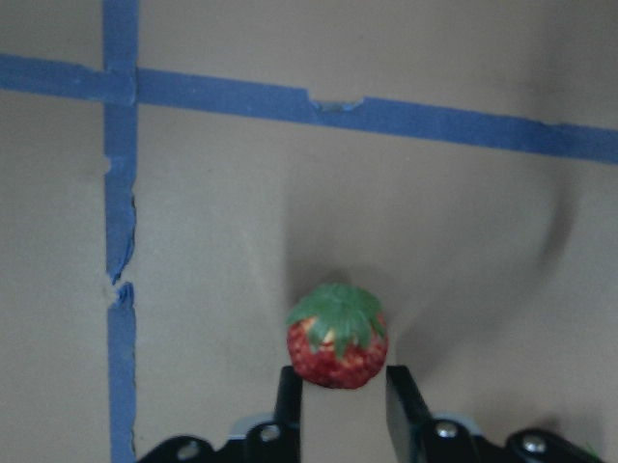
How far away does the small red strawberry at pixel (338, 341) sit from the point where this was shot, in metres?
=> Maybe 0.138 m.
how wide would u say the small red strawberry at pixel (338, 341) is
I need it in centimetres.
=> Something like 3.2 cm.
